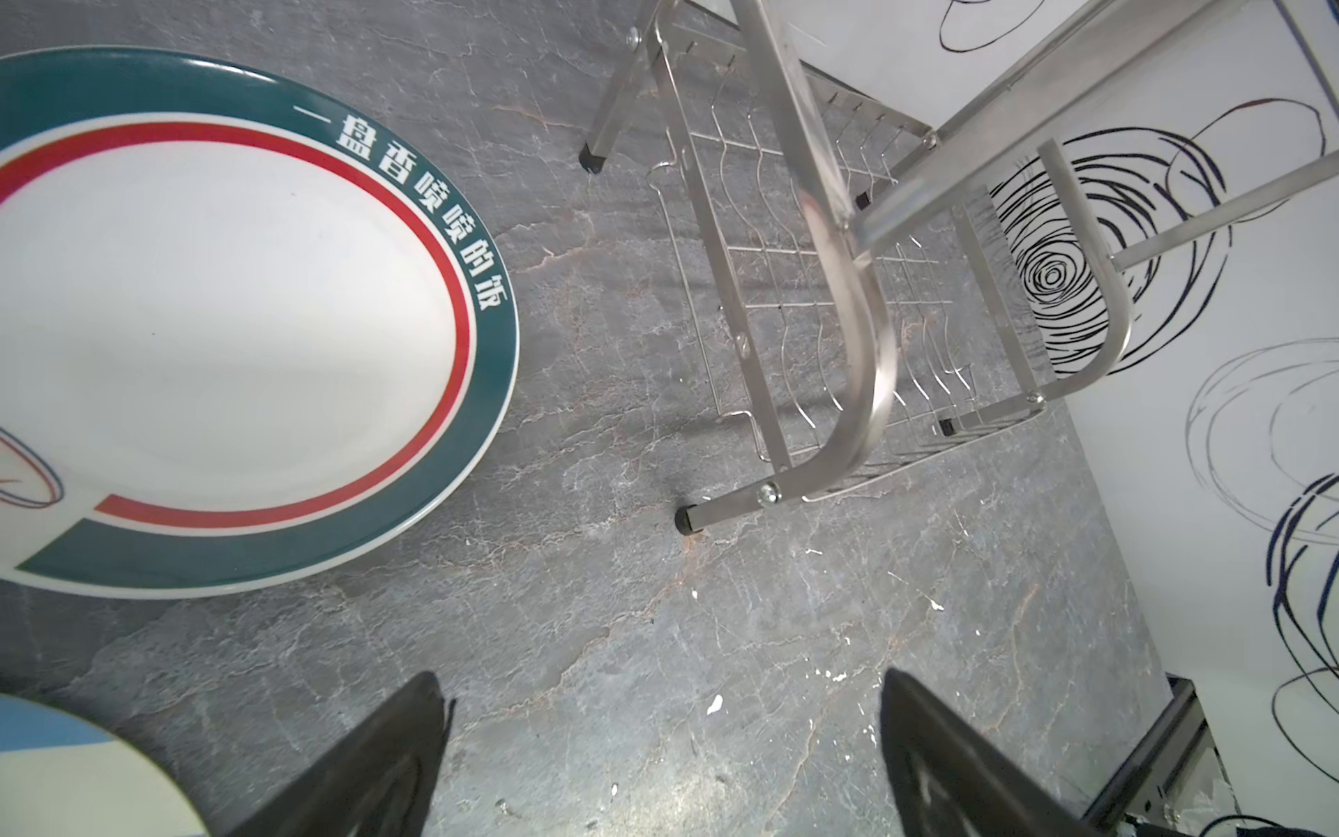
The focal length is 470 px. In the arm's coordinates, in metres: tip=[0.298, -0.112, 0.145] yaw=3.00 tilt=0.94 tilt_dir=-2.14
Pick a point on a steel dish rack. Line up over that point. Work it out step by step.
Steel dish rack: at (869, 326)
Going straight down, the gripper lands at: (503, 650)
Gap right in the picture ≈ 0.073 m
Gap up in the picture ≈ 0.097 m
Picture right, in the arm's axes = (cos(yaw), sin(yaw)) = (cos(3.00), sin(3.00)) = (-0.990, 0.141)
Picture up, in the arm's axes = (-sin(yaw), cos(yaw)) = (-0.141, -0.990)
Move = gap right × picture right + gap up × picture up = 0.073 × (-0.990, 0.141) + 0.097 × (-0.141, -0.990) = (-0.086, -0.086) m
Target = tip + move = (0.298, -0.112) + (-0.086, -0.086) = (0.212, -0.198) m
Length of the move = √((-0.086)² + (-0.086)²) = 0.122 m
Lined up before moving (within 0.02 m)? 0.122 ≥ 0.02, so no
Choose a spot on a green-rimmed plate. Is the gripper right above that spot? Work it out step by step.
Green-rimmed plate: at (217, 311)
Going straight down, the gripper lands at: (503, 650)
Gap right in the picture ≈ -0.125 m
Gap up in the picture ≈ 0.120 m
Picture right, in the arm's axes = (cos(yaw), sin(yaw)) = (cos(3.00), sin(3.00)) = (-0.990, 0.141)
Picture up, in the arm's axes = (-sin(yaw), cos(yaw)) = (-0.141, -0.990)
Move = gap right × picture right + gap up × picture up = -0.125 × (-0.990, 0.141) + 0.120 × (-0.141, -0.990) = (0.107, -0.136) m
Target = tip + move = (0.298, -0.112) + (0.107, -0.136) = (0.405, -0.248) m
Length of the move = √(0.107² + (-0.136)²) = 0.173 m
Lined up (within 0.02 m)? 0.173 ≥ 0.02, so no
